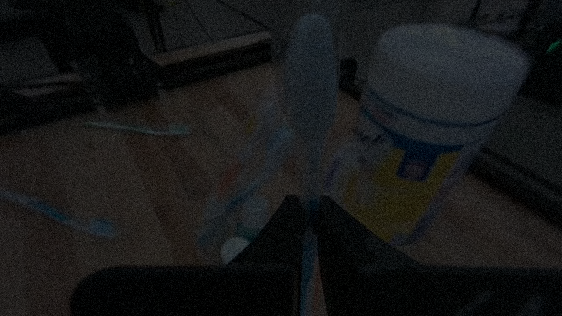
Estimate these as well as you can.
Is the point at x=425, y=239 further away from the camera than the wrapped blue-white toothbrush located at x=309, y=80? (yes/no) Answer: yes
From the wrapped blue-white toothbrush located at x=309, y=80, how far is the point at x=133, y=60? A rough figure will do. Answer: 52 cm
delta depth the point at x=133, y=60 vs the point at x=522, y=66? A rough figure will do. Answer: 32 cm
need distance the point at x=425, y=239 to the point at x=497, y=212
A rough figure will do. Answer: 12 cm
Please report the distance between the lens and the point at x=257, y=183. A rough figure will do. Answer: 24 cm
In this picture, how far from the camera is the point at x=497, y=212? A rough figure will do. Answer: 36 cm
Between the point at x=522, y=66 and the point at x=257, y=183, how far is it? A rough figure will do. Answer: 21 cm
